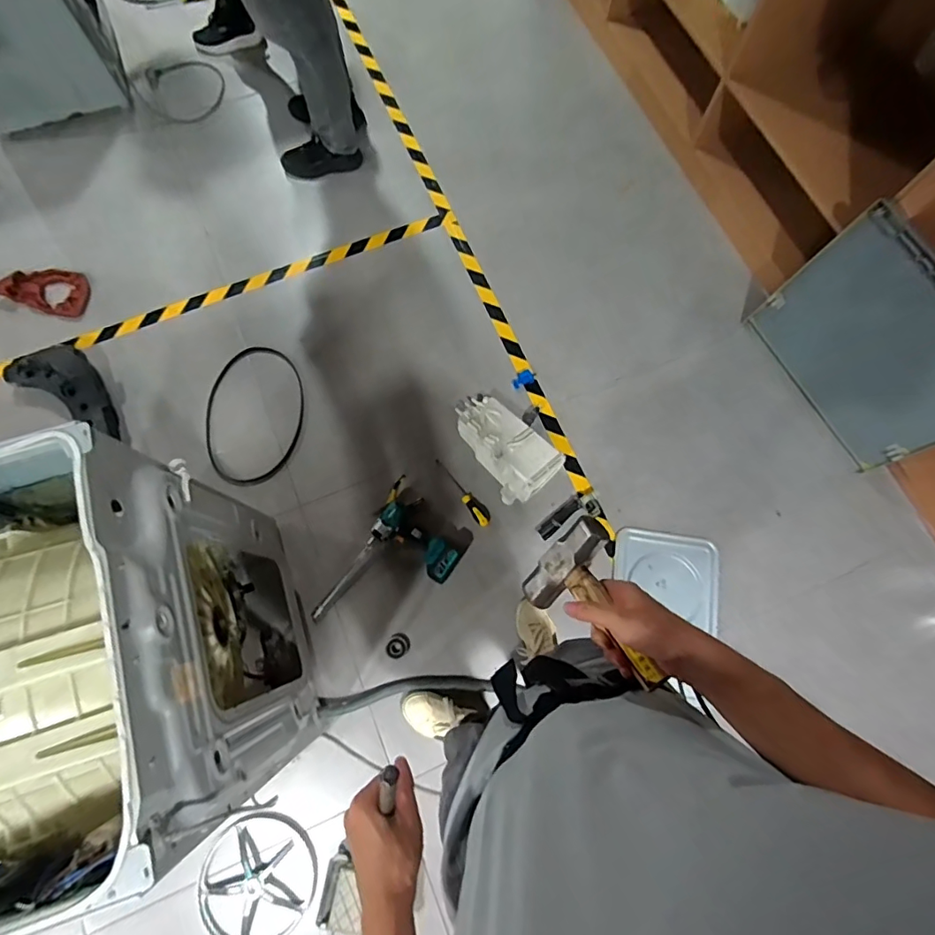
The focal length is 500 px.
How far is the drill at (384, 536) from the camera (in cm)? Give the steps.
Edges: (399, 498), (316, 622)
Actual size across the line of sight ~ 41.0 cm
Size in pixels = sqrt((399 - 316)**2 + (622 - 498)**2) = 149 px
Distance from the camera = focal length * actual size / size in pixels = 500 * 41.0 / 149 = 137.6 cm
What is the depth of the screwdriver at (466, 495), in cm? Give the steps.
Edges: (436, 458), (485, 526)
Actual size across the line of sight ~ 25.2 cm
Size in pixels = sqrt((485 - 436)**2 + (526 - 458)**2) = 84 px
Distance from the camera = focal length * actual size / size in pixels = 500 * 25.2 / 84 = 150.0 cm
